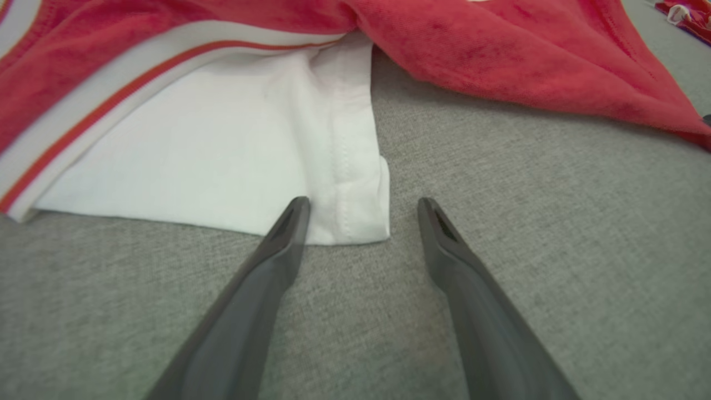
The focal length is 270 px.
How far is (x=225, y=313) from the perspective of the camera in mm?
61

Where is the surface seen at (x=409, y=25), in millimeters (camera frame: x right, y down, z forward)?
(20, -64, 103)

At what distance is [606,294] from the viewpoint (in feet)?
0.296

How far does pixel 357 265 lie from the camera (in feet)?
0.282

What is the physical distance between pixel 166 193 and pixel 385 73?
108mm

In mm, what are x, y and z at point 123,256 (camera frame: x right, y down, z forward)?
(-72, 21, 80)

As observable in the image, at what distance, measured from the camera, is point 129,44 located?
0.312 feet

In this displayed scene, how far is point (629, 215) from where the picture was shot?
0.107 metres

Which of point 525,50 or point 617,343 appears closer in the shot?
point 617,343

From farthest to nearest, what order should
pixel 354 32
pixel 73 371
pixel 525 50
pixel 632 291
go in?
pixel 354 32 > pixel 525 50 > pixel 632 291 > pixel 73 371

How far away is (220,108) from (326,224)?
2.59 inches

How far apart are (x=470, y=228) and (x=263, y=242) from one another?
7.0cm

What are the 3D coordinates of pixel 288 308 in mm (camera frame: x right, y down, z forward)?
(-20, 34, 78)

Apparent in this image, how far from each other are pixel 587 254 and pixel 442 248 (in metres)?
0.063

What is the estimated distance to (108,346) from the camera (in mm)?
68

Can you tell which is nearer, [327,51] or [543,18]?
[327,51]

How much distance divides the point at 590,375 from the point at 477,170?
0.248 ft

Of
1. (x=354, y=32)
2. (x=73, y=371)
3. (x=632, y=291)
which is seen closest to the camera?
(x=73, y=371)

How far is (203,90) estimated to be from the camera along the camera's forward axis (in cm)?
11.1

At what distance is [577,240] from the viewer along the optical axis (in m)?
0.099

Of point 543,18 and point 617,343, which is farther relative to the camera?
point 543,18

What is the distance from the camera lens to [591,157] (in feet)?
0.394

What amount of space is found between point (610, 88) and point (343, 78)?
0.410 ft
